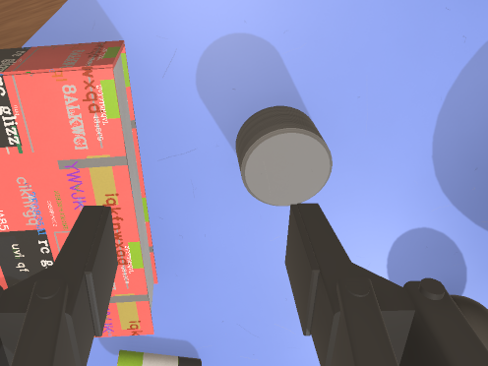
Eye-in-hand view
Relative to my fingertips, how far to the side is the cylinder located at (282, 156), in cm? Right: 3.4 cm
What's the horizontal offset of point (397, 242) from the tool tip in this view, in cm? Right: 10.5 cm
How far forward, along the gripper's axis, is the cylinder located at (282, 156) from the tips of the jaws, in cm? 5.5 cm
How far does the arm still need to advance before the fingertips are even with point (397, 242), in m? 0.083 m
